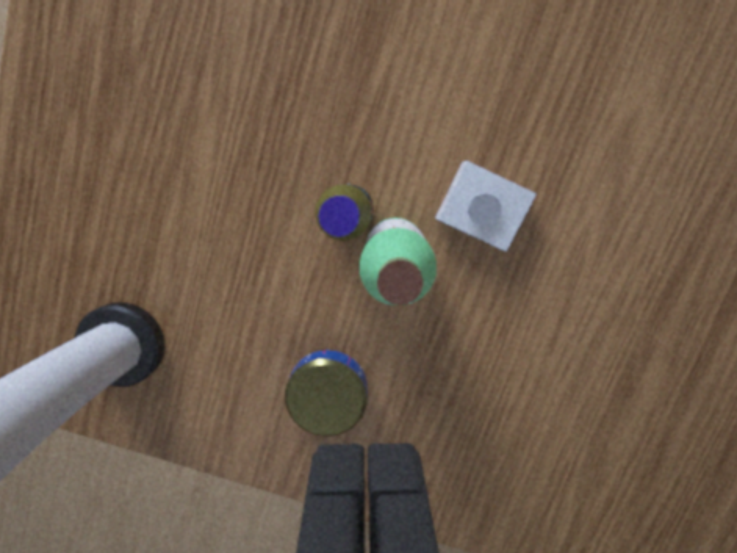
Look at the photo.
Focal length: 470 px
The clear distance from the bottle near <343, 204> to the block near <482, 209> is 6.2 centimeters.
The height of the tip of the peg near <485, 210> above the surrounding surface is 0.7 centimeters.
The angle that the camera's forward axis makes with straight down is 11 degrees.
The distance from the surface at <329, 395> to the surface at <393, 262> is 22.2 centimeters.
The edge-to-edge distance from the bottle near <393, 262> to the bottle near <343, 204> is 0.7 centimeters.
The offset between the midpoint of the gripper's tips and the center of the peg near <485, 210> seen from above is 10.3 centimeters.
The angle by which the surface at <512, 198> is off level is 0 degrees.
